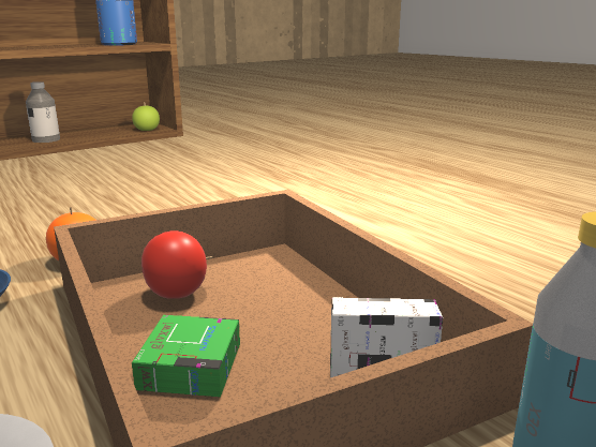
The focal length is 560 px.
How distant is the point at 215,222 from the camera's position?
0.708 meters

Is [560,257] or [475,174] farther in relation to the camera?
[475,174]

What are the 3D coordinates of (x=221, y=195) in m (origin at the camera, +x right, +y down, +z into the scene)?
(-0.135, -0.049, 0.985)

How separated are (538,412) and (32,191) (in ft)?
3.049

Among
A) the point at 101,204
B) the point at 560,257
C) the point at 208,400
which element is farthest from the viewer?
the point at 101,204

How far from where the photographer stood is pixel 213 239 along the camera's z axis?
714 millimetres

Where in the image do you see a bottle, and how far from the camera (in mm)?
(583, 360), 329 mm

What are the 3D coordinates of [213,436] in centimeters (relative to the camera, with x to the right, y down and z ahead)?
(-4.8, 12.1, 31.7)

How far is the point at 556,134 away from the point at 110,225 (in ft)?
3.992

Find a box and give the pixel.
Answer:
(380,330)

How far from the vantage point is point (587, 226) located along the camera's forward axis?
12.80 inches

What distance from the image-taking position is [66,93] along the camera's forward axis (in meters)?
1.445

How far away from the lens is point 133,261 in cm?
67.1

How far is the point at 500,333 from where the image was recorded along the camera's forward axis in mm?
418

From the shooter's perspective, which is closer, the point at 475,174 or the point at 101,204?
the point at 101,204

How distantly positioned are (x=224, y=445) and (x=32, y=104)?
3.953ft

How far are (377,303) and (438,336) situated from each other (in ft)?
0.174

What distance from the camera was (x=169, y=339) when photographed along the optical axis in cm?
48.8

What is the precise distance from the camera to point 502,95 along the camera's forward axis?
2.132 meters
